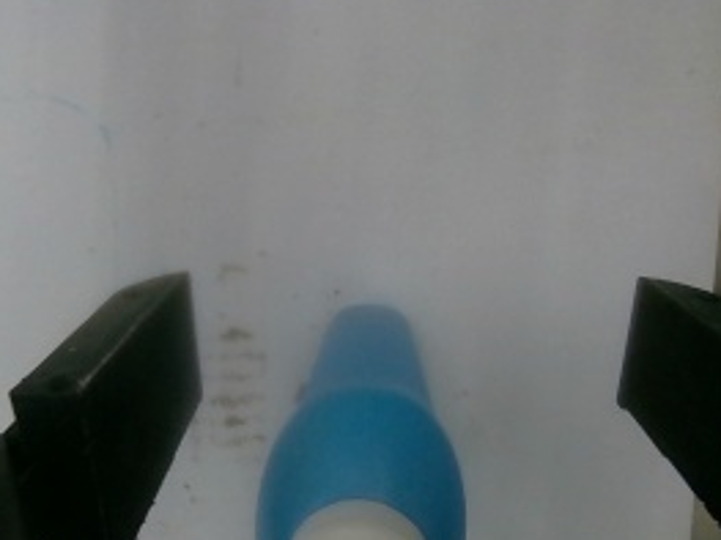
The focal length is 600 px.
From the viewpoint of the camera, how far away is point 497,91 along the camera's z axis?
28.8cm

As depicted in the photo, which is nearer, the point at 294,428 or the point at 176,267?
the point at 294,428

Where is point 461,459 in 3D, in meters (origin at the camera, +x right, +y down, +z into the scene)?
(0.052, 0.097, 0.302)

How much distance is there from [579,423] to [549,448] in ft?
0.064

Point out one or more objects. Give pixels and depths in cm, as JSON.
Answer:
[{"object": "bottle", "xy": [360, 497], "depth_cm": 12.3}]

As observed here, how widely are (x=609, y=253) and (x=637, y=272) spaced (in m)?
0.017

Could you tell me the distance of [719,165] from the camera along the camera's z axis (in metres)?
0.288

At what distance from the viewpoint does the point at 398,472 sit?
0.131 metres

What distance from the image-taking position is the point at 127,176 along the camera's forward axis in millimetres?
295

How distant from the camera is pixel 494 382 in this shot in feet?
0.979

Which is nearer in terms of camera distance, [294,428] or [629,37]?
[294,428]

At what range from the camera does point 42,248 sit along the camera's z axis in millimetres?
299

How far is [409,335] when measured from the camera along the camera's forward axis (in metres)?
0.271

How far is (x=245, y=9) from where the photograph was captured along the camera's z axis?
0.948ft

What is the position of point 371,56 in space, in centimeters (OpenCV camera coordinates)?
(0.5, -10.2, 28.9)

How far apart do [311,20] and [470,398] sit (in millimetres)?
201

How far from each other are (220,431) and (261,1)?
21.5 centimetres
